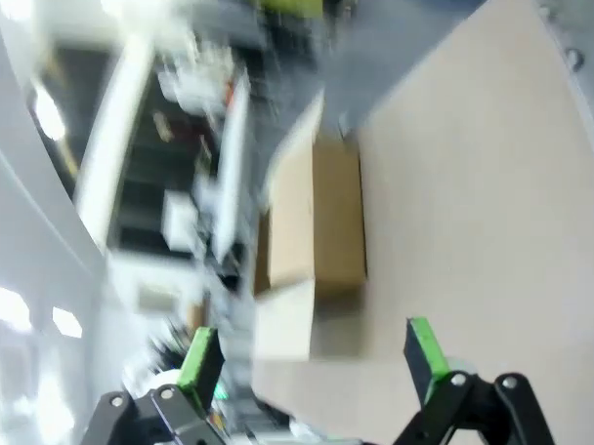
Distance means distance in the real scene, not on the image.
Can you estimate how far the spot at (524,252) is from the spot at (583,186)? Around 10.3 centimeters.
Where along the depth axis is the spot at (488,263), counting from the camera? Around 39.2 centimeters.
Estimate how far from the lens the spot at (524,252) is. Around 33.8 centimeters.
